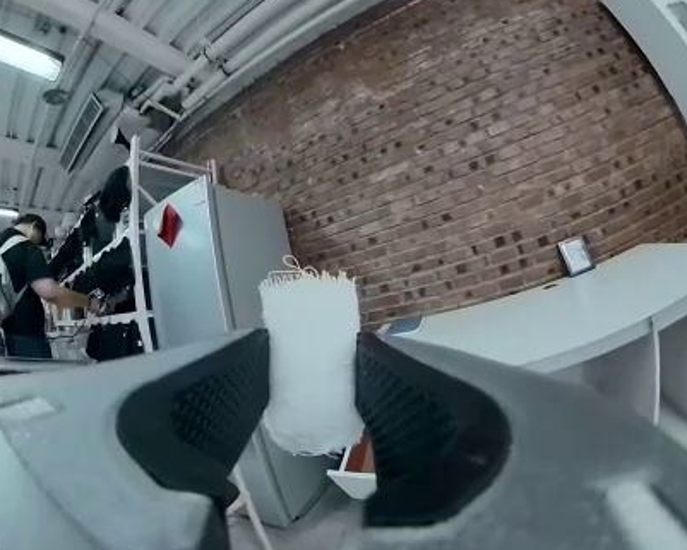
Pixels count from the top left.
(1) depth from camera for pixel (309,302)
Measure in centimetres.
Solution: Approx. 10.5cm.
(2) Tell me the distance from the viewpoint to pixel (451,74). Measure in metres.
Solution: Approx. 0.994m.
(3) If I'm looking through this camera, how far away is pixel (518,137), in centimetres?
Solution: Approx. 93.9cm.
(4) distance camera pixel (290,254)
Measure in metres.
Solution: Approx. 1.384m.
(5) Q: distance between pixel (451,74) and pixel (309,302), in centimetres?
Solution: Approx. 143.2cm.
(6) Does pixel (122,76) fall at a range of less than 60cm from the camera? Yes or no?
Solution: No.
